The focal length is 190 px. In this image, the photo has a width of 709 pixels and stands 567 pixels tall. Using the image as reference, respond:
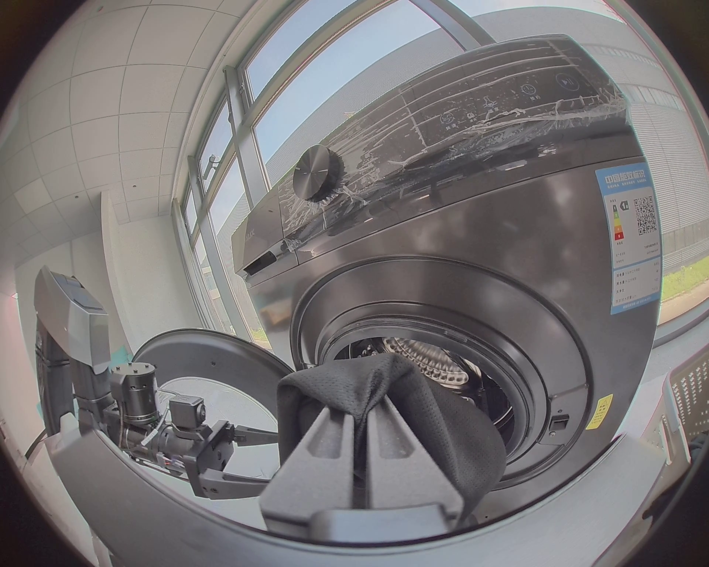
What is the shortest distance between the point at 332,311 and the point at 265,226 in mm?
159

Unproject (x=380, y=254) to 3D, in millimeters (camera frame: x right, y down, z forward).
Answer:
(23, -27, 176)

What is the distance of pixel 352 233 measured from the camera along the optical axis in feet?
0.602

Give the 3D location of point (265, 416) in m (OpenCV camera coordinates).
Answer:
(-0.167, 0.250, 0.294)

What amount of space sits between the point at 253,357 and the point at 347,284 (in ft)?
0.722

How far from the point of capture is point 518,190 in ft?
0.323

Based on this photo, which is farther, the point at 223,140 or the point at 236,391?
the point at 223,140

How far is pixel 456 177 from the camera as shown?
0.118 m

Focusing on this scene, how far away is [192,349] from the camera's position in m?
0.257

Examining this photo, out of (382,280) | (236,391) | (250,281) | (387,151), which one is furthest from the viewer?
(250,281)

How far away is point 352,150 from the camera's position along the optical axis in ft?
0.512

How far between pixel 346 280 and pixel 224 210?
2350mm

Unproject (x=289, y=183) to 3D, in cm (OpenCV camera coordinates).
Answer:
(-8.2, -12.6, 21.8)

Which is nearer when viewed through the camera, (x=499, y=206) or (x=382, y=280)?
(x=499, y=206)

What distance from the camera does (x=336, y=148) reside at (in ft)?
0.545

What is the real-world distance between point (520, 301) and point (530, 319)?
0.80 inches

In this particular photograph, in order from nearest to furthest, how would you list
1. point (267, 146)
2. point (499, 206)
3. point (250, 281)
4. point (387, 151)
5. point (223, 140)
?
1. point (499, 206)
2. point (387, 151)
3. point (250, 281)
4. point (267, 146)
5. point (223, 140)

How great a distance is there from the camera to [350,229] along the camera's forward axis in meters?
0.183

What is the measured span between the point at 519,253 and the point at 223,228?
261.8cm

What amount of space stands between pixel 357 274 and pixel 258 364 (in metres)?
0.239

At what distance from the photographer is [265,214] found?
259 mm

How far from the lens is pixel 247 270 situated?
0.340 meters

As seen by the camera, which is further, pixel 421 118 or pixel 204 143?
pixel 204 143
